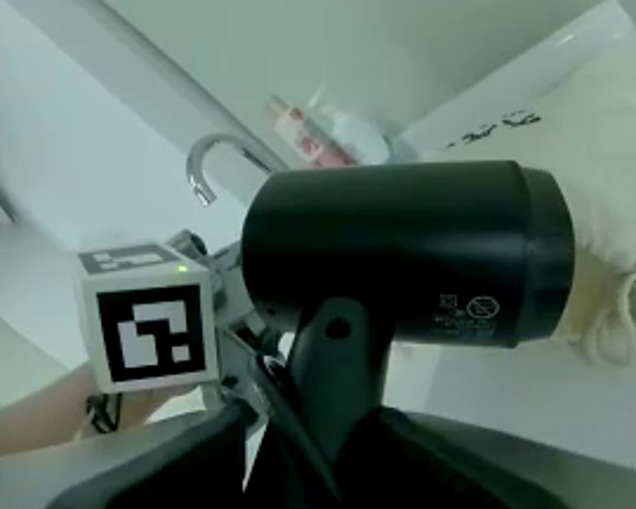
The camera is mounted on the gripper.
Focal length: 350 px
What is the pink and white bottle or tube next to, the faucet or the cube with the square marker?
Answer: the faucet
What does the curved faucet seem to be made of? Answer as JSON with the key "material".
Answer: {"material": "metal"}
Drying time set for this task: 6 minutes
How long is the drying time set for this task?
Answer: 6 minutes
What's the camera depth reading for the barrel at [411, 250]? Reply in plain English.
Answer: It's about 0.108 m away.
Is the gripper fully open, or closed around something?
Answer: closed around something
